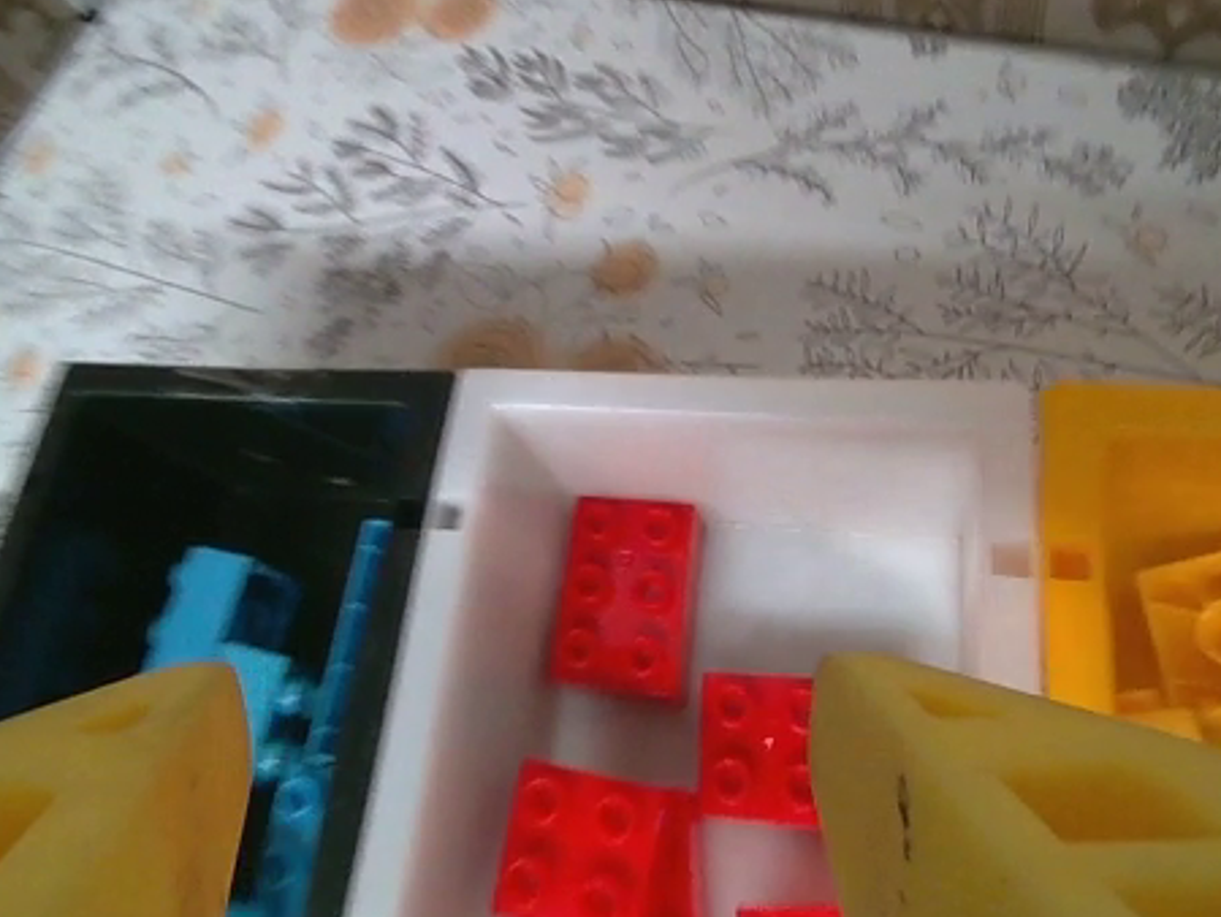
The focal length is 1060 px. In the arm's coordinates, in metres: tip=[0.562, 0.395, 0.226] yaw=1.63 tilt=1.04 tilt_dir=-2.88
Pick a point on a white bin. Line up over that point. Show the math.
White bin: at (725, 435)
Where the gripper would land: (794, 865)
Offset right in the image ~ 0.006 m, ignoring height (the point only appears left of the landing spot because of the viewpoint)
Offset up in the image ~ 0.078 m
Image right, in the arm's axes = (cos(yaw), sin(yaw)) = (cos(1.63), sin(1.63)) = (-0.059, 0.998)
Image up, in the arm's axes = (-sin(yaw), cos(yaw)) = (-0.998, -0.059)
Move = offset right * image right + offset up * image up = 0.006 * (-0.059, 0.998) + 0.078 * (-0.998, -0.059) = (-0.078, 0.001) m
Target = tip + move = (0.562, 0.395) + (-0.078, 0.001) = (0.484, 0.396) m
Distance to move = sqrt((-0.078)**2 + 0.001**2) = 0.078 m
Lined up already (within 0.02 m)? 0.078 >= 0.02, so no
